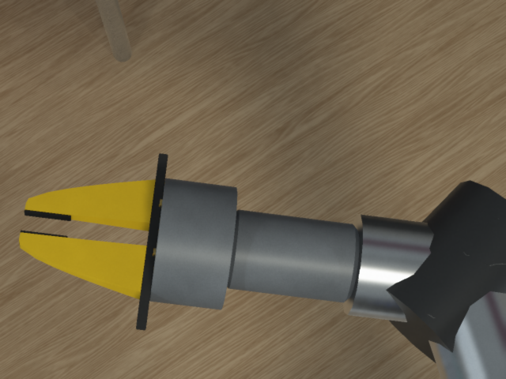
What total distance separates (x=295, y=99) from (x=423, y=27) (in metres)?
0.221

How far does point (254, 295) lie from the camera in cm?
171.4

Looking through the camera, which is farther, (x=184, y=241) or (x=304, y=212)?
(x=304, y=212)

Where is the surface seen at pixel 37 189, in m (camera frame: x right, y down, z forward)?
(-0.308, 0.001, 1.751)

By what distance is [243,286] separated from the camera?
75.0cm

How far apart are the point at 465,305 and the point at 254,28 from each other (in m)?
1.131

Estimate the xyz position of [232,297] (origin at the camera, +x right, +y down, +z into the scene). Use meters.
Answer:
(-0.028, 0.151, 1.713)

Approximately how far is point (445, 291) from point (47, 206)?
0.249 m

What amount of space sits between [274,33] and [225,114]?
0.472 ft

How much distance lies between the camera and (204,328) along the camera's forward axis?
1703 mm

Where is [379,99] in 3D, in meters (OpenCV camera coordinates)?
(0.185, -0.131, 1.783)

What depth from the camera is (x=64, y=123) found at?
1775 mm

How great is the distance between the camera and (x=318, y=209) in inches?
68.64

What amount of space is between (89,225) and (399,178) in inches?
17.61

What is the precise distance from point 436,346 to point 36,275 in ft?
3.487

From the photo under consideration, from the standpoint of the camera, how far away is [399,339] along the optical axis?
1.699 m

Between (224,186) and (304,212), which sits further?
(304,212)

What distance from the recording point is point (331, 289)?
0.748m

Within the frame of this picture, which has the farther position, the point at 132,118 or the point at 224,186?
the point at 132,118

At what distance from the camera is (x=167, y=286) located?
73.0 cm

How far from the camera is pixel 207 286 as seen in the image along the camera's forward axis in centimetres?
73.0
